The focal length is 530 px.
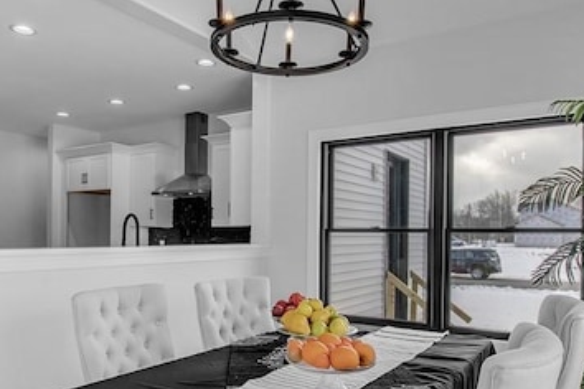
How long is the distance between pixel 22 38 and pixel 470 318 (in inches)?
152

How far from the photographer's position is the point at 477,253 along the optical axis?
3726mm

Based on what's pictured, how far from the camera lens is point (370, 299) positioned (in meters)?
4.18

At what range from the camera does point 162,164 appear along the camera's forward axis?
21.4ft

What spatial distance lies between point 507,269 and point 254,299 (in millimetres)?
1784

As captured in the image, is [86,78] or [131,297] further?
[86,78]

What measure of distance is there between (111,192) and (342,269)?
137 inches

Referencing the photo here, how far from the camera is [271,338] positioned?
247 centimetres

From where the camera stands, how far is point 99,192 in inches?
261

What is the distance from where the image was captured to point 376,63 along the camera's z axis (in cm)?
409

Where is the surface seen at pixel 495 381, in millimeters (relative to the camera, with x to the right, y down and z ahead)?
(394, 365, 1023)

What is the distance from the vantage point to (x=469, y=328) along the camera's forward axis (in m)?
3.64

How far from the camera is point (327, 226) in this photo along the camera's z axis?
4283 mm

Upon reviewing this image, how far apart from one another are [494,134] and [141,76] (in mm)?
3106

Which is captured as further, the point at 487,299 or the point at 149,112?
the point at 149,112

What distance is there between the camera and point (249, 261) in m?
4.27

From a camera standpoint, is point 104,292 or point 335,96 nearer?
point 104,292

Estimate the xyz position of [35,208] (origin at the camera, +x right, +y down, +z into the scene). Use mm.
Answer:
(-3752, 213, 7571)

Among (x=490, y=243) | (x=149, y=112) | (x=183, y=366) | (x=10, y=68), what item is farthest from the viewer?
(x=149, y=112)

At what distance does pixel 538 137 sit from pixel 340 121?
1389 mm

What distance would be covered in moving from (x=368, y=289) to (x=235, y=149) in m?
1.79

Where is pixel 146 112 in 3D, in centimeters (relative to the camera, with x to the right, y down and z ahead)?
(-175, -96, 635)

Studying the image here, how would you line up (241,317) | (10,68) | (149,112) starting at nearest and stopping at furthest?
1. (241,317)
2. (10,68)
3. (149,112)
